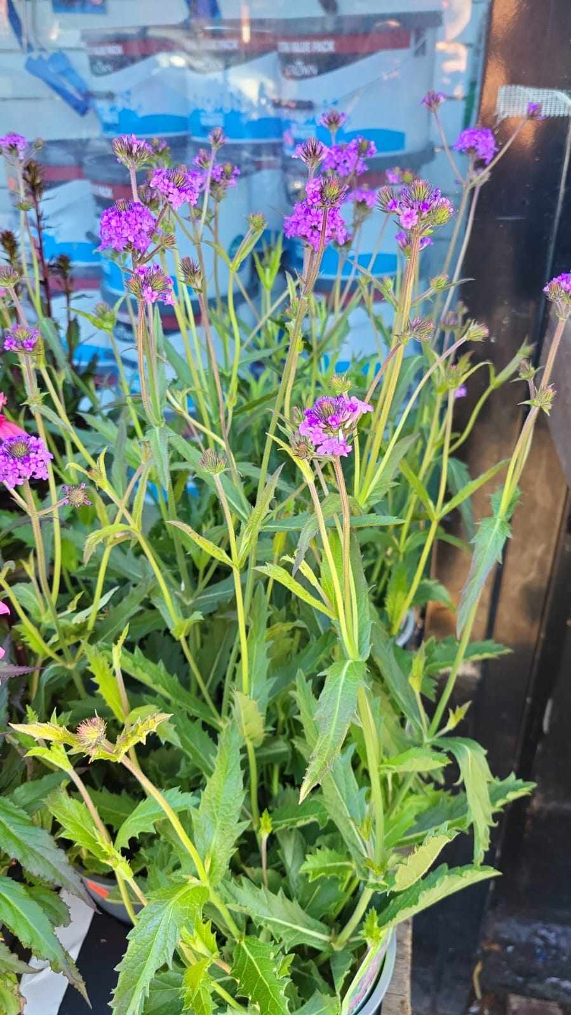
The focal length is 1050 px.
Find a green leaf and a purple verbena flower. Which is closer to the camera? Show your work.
Green leaf: at (220, 809), depth: about 79.4 cm
Purple verbena flower: at (332, 423), depth: about 66.9 cm
Compare the depths: 66.9 < 79.4
Answer: purple verbena flower
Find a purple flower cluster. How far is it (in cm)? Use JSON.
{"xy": [416, 210], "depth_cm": 74.0}
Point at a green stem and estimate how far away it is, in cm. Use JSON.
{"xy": [373, 770], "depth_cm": 84.6}
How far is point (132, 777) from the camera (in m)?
1.045
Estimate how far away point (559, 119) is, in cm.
121.0
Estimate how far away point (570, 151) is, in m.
1.228
